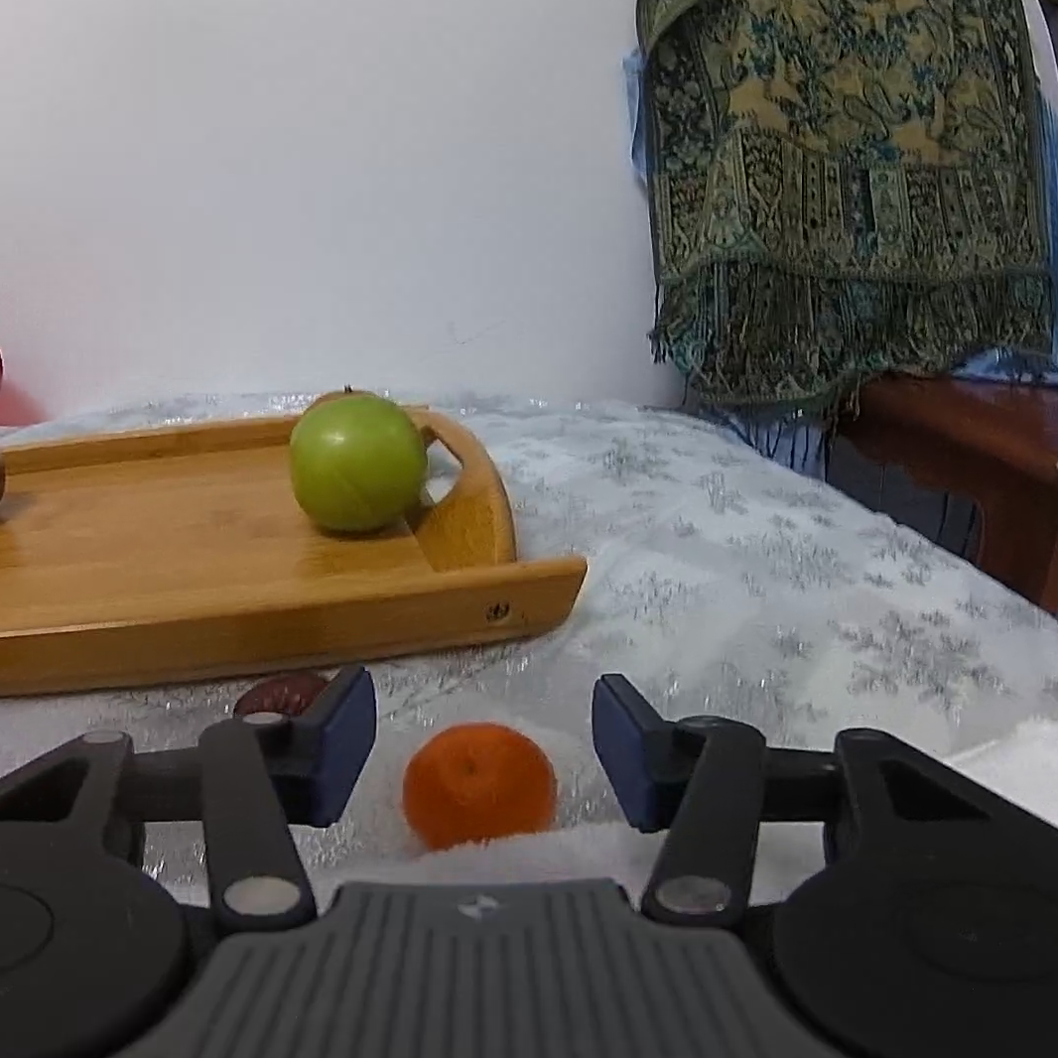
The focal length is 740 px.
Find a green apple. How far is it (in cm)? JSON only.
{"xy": [360, 462], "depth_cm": 29.0}
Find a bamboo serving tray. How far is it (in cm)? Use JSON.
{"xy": [162, 556], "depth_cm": 29.5}
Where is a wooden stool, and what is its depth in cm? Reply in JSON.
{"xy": [1049, 466], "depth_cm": 41.4}
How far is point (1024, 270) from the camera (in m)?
0.73
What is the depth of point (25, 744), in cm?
18.8
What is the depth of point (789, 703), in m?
0.22
